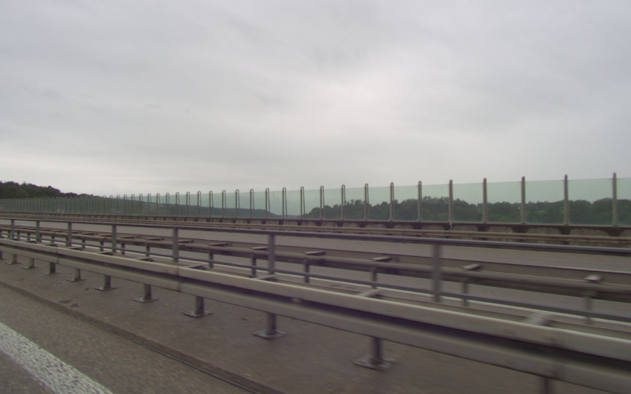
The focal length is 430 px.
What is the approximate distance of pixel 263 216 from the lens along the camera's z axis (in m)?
36.3

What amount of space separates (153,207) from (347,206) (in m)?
27.0

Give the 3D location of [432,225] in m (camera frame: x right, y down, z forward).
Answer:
(7.12, 1.66, 26.15)

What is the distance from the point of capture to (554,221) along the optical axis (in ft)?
72.5

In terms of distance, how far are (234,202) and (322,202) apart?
993cm

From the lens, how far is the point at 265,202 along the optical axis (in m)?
35.9

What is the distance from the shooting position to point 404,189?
27.8 m

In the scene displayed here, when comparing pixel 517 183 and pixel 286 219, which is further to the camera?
pixel 286 219

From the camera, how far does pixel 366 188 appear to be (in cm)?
2971

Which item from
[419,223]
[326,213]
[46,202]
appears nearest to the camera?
[419,223]

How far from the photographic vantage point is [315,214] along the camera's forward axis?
32245 mm

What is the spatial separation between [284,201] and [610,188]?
2168 centimetres

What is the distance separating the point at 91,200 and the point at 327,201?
139ft

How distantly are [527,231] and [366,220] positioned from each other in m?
10.3

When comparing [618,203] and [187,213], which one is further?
[187,213]

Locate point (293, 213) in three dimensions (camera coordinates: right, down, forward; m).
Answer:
(-1.73, 1.27, 33.87)

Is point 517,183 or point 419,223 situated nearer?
point 517,183

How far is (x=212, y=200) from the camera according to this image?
136 ft

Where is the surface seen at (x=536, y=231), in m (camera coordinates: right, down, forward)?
(11.45, 1.75, 22.40)

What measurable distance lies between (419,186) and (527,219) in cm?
649

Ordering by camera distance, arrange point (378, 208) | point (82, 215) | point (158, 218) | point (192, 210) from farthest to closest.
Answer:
point (82, 215)
point (158, 218)
point (192, 210)
point (378, 208)

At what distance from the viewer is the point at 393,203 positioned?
27849 mm

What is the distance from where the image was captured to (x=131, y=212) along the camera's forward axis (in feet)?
169
